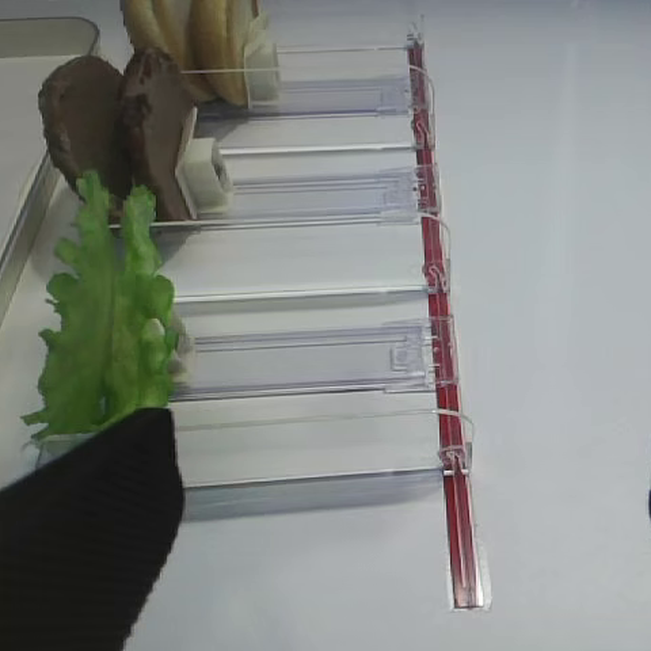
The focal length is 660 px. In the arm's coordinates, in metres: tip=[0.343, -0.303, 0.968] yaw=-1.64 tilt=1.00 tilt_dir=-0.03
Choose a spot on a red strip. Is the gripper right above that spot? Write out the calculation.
Red strip: pixel (437, 351)
Spot straight below the gripper: (445, 623)
Error right in the image ~ -0.001 m
Error up in the image ~ 0.127 m
Image right, in the arm's axes = (cos(yaw), sin(yaw)) = (cos(-1.64), sin(-1.64)) = (-0.069, -0.998)
Image up, in the arm's axes = (-sin(yaw), cos(yaw)) = (0.998, -0.069)
Move = error right * image right + error up * image up = -0.001 * (-0.069, -0.998) + 0.127 * (0.998, -0.069) = (0.127, -0.008) m
Goal = tip + move = (0.343, -0.303) + (0.127, -0.008) = (0.470, -0.311) m
Distance to move = sqrt(0.127**2 + (-0.008)**2) = 0.127 m
Lined up (within 0.02 m)? 0.127 >= 0.02, so no
